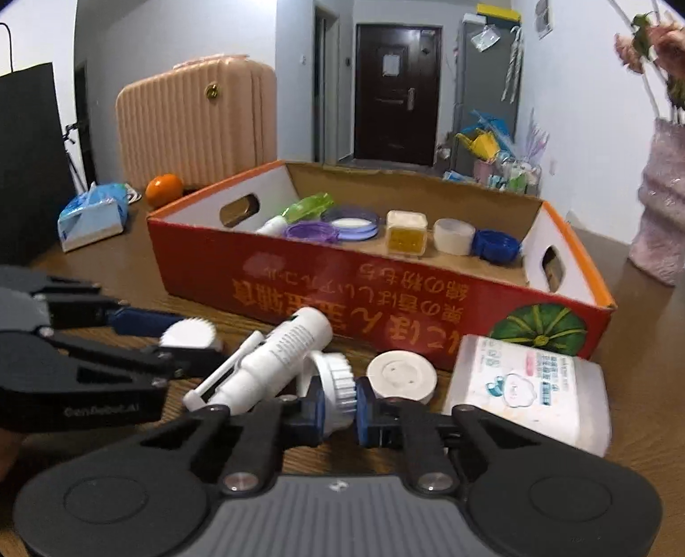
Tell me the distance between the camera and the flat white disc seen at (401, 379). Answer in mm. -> Close to 174 mm.
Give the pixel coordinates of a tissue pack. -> (92, 216)
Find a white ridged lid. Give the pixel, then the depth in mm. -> (335, 388), 126 mm
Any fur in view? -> No.
